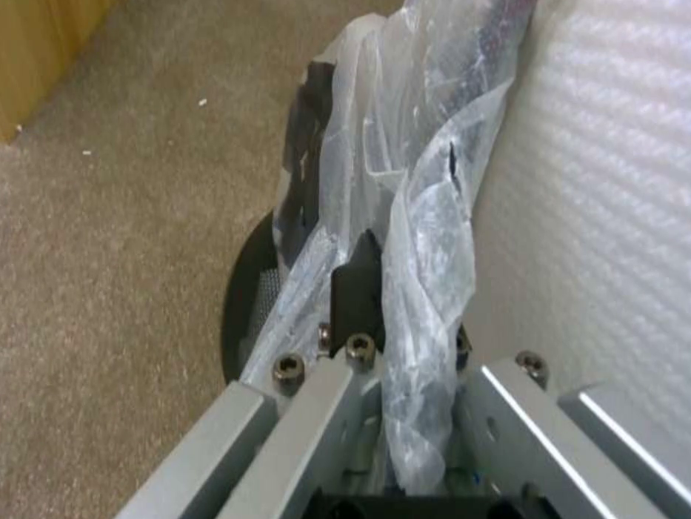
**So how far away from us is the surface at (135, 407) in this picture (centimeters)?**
31.5 centimeters

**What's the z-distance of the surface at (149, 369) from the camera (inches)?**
13.0 inches

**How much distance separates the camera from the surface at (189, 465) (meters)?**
0.066 meters

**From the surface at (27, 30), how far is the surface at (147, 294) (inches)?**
9.3 inches

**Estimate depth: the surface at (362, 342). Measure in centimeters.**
10.3 centimeters

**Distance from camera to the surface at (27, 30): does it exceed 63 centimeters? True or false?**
false

